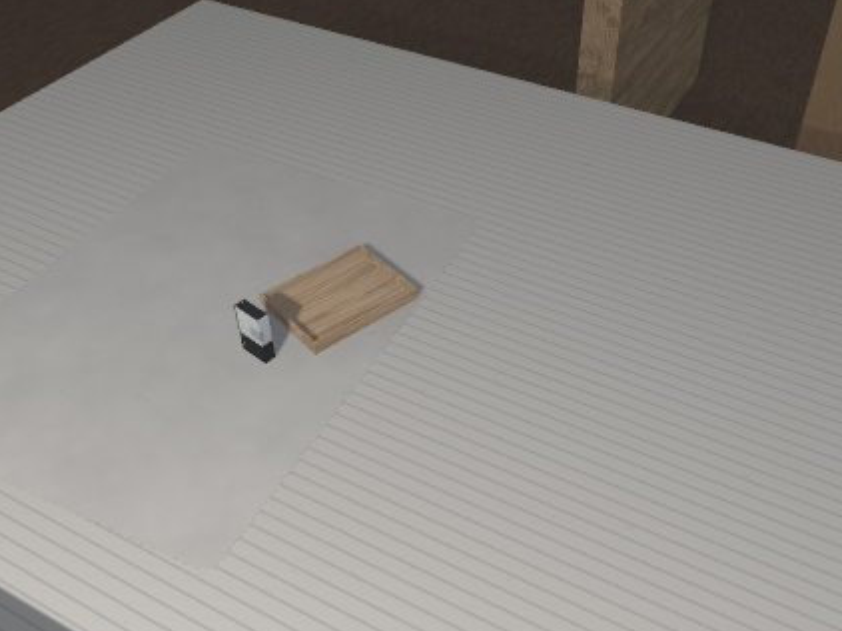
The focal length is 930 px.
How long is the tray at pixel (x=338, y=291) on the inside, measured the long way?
0.117 meters

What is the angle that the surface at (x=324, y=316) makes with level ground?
0°

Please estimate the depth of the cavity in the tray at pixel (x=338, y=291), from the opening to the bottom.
0.011 meters

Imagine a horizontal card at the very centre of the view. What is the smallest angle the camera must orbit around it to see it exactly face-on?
48°

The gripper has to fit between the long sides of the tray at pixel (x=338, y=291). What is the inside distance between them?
0.089 meters

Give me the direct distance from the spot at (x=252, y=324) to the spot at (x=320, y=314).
0.089 meters

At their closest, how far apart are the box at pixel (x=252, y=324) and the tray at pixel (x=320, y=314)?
0.030 meters

